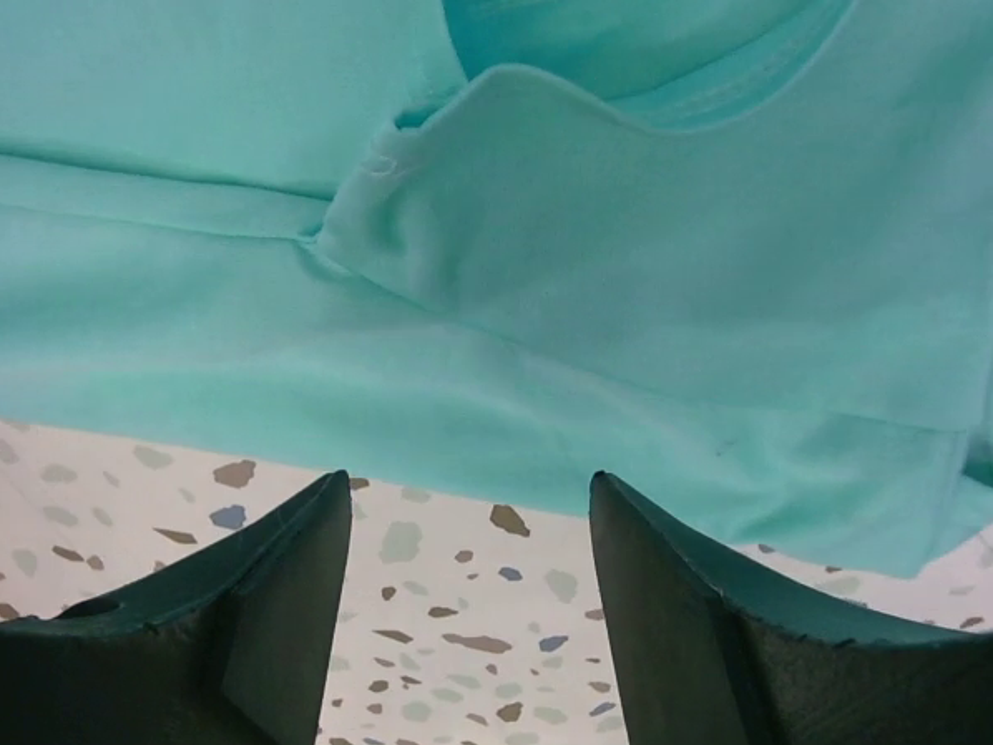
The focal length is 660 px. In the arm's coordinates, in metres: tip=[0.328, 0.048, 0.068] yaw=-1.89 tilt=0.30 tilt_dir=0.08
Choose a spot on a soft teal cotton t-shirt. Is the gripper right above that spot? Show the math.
Soft teal cotton t-shirt: pixel (703, 286)
Going straight down, the gripper lands at: (495, 352)
Gap right in the image: about 0.058 m
Gap up in the image: about 0.025 m
Image right, in the arm's axes = (cos(yaw), sin(yaw)) = (cos(-1.89), sin(-1.89)) = (-0.314, -0.949)
Image up, in the arm's axes = (-sin(yaw), cos(yaw)) = (0.949, -0.314)
Move = gap right * image right + gap up * image up = 0.058 * (-0.314, -0.949) + 0.025 * (0.949, -0.314) = (0.006, -0.063) m
Goal = tip + move = (0.328, 0.048) + (0.006, -0.063) = (0.334, -0.015) m
Distance to move = sqrt(0.006^2 + (-0.063)^2) = 0.063 m
Lined up (within 0.02 m)? 0.063 >= 0.02, so no
